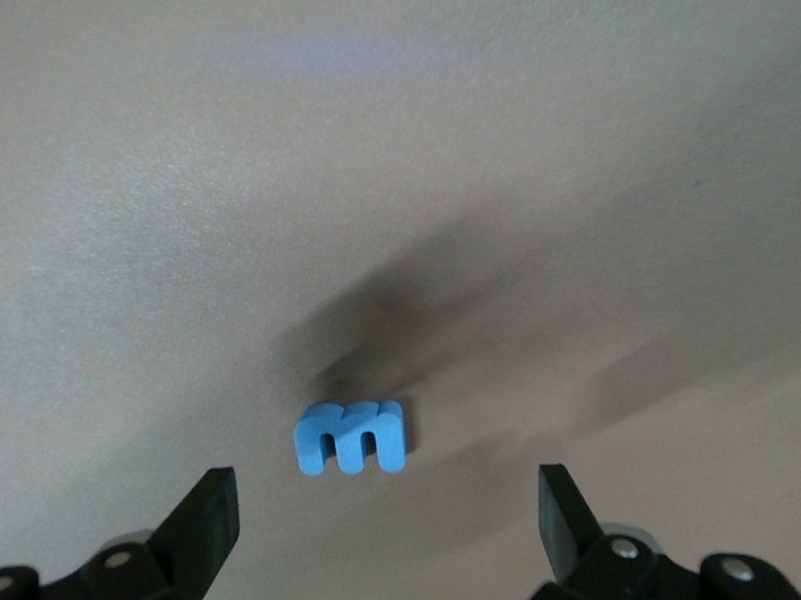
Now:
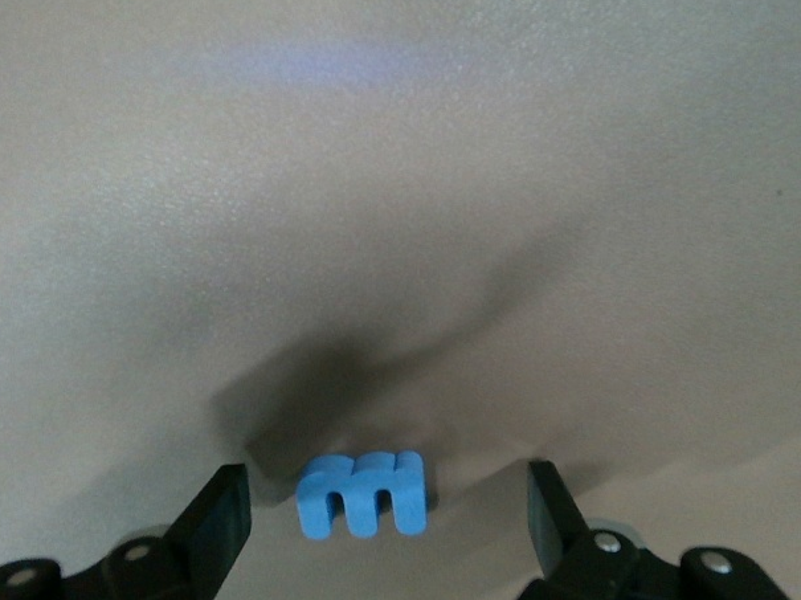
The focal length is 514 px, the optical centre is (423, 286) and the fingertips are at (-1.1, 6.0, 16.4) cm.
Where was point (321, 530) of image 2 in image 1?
[315, 467]
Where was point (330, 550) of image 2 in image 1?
[324, 484]
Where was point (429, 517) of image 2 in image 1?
[408, 457]
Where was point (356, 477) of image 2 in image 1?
[345, 421]
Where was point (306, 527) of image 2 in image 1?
[303, 465]
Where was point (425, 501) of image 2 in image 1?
[404, 443]
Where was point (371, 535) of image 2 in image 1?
[358, 472]
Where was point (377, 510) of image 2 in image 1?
[363, 450]
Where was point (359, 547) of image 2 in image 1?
[348, 481]
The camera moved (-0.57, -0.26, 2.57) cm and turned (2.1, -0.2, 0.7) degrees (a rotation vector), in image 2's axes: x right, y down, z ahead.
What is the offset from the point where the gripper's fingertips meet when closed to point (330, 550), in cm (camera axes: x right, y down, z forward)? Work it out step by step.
Match in image 1: (324, 484)
Lens distortion: small
With the camera's turn undone = (324, 484) rotated by (-2.1, 0.2, -0.7) degrees = (327, 507)
Shift in y = 507 - 550 = -43 px
Pixels from centre = 507 - 286 = 221 px
Depth = (focal length × move down - pixels from centre × move ahead) / shift = (514 × (-0.26) - 221 × 2.57) / (-43) = (-133.64 - 567.97) / (-43) = -701.61 / (-43) = 16.3 cm
Right of the camera = (x - centre x) × depth / focal length = (330 - 423) × 16.3 / 514 = -2.9 cm
Down from the camera = (y - centre y) × depth / focal length = (550 - 286) × 16.3 / 514 = 8.4 cm
From the fingertips = (right, down, depth) - fingertips = (-2.9, 8.4, 16.3) - (-1.1, 6.0, 16.4) = (-1.8, 2.4, -0.1) cm
Between the fingers? no
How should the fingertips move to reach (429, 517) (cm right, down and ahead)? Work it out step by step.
Match in image 1: (408, 457)
Lens distortion: small
With the camera's turn undone = (408, 457) rotated by (-2.1, 0.2, -0.7) degrees = (412, 478)
Shift in y = 478 - 517 = -39 px
Pixels from centre = 478 - 286 = 192 px
Depth = (focal length × move down - pixels from centre × move ahead) / shift = (514 × (-0.26) - 192 × 2.57) / (-39) = (-133.64 - 493.44) / (-39) = -627.08 / (-39) = 16.1 cm
Right of the camera = (x - centre x) × depth / focal length = (429 - 423) × 16.1 / 514 = 0.2 cm
Down from the camera = (y - centre y) × depth / focal length = (517 - 286) × 16.1 / 514 = 7.2 cm
From the fingertips = (right, down, depth) - fingertips = (0.2, 7.2, 16.1) - (-1.1, 6.0, 16.4) = (1.3, 1.2, -0.3) cm
Between the fingers? maybe
